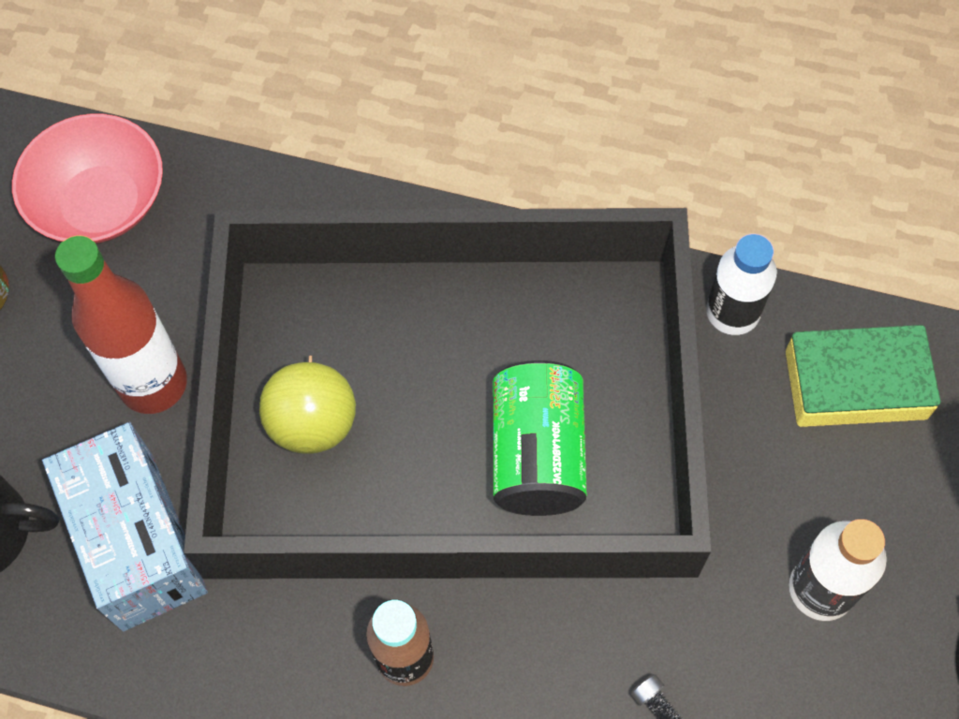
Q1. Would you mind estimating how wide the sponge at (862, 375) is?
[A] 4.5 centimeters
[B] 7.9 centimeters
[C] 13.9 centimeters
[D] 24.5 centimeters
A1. B

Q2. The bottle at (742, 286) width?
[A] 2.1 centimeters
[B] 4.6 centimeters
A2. B

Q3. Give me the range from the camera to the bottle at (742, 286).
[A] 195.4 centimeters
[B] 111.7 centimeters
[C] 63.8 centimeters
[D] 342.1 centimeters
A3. B

